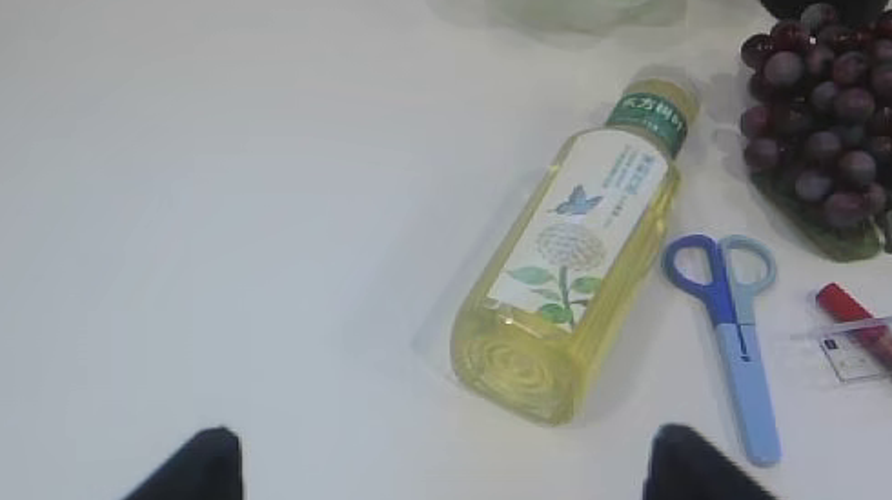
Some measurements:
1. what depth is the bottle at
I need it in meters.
approximately 0.37 meters
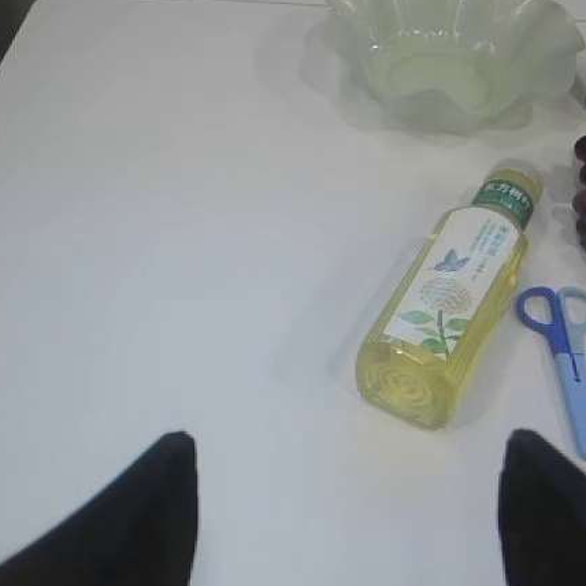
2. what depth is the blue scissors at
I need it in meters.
approximately 0.42 meters
